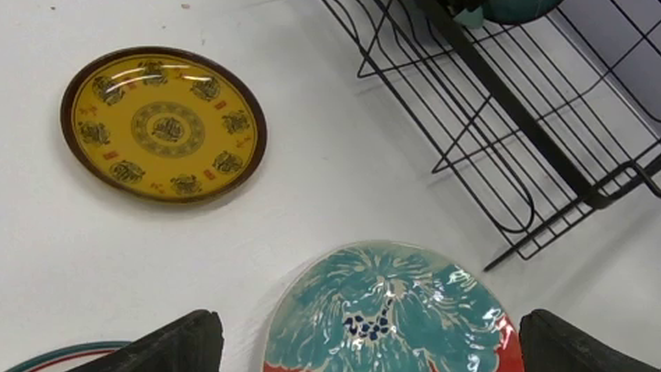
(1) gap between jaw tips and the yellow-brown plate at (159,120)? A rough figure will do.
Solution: That's about 36 cm.
